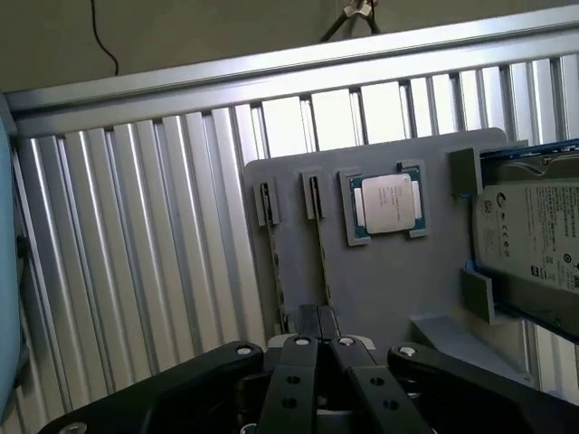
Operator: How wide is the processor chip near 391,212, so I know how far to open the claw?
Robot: 3.9 cm
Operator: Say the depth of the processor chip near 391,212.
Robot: 26.8 cm
